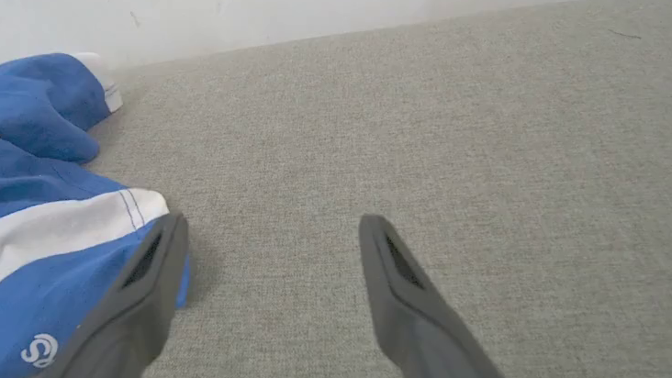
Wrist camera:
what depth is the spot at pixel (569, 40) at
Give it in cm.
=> That's 34.6 cm.
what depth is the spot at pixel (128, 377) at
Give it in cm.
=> That's 7.1 cm.
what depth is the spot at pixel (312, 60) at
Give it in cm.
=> That's 37.0 cm.
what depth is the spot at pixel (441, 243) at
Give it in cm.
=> That's 21.7 cm.
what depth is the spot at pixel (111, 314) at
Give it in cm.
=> That's 7.5 cm.
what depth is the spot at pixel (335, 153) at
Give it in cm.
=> That's 26.9 cm.
